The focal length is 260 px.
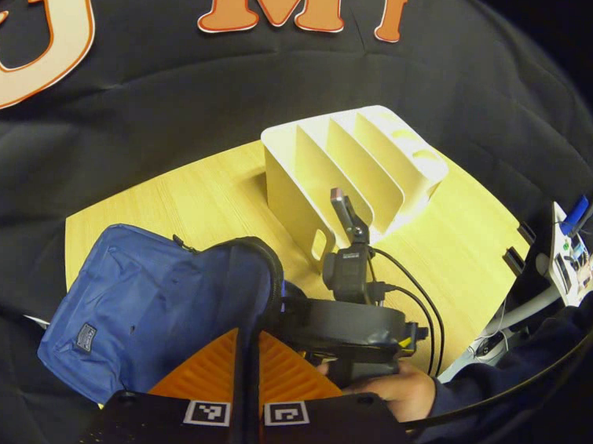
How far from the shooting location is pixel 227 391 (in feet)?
0.241

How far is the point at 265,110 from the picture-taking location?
0.580 m

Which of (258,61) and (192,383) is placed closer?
(192,383)

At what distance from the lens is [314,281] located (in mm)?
438

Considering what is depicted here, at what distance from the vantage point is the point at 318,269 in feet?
1.490

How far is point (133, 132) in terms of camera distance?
40.5cm

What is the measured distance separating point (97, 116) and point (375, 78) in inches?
31.60

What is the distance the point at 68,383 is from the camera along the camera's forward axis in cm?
16.0

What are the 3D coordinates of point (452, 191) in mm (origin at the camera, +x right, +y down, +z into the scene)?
(458, -105, 623)

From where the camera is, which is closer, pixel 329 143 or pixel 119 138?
pixel 119 138

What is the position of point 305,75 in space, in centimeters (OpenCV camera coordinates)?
(4.6, -41.9, 53.9)

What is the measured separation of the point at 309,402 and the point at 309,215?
341 mm

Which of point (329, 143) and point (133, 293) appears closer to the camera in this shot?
point (133, 293)

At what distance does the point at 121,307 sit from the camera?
10.71 inches

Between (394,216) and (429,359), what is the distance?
321 millimetres

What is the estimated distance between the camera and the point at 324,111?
71.5 centimetres

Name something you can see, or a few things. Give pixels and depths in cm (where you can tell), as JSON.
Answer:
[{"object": "blue schoolbag", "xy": [140, 307], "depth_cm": 28.2}, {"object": "cream bookshelf", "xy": [351, 158], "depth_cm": 50.2}, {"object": "wooden table", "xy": [179, 196], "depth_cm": 54.2}, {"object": "dark sleeve", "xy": [493, 384]}]

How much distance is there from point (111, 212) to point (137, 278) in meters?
0.315
